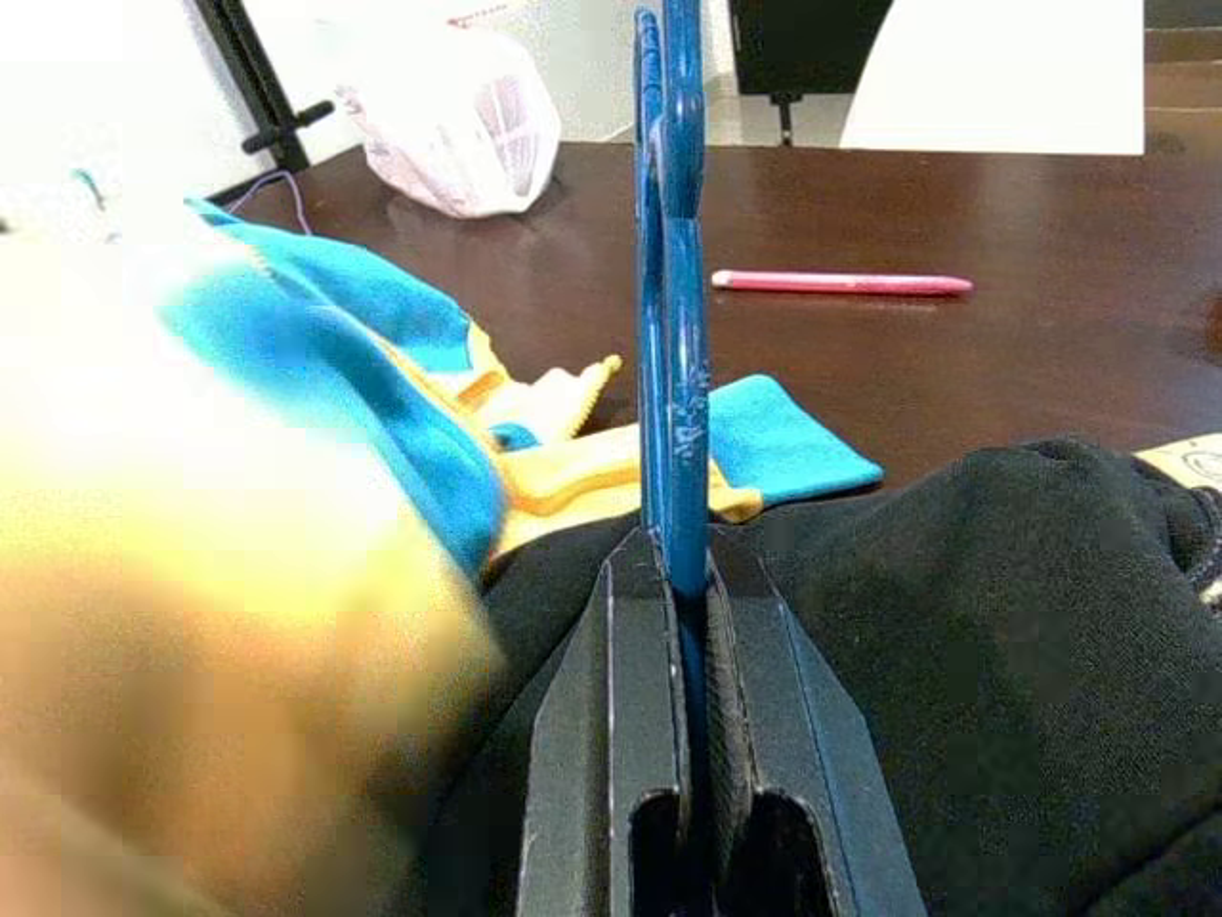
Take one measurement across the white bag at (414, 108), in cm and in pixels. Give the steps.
Physical size ≈ 18.2 cm
Edges: (337, 89), (555, 144)
Size in the image = sqrt((555 - 337)^2 + (144 - 89)^2) = 225 px
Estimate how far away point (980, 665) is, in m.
0.143
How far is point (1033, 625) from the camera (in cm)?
14.1
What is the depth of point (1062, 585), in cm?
14.2
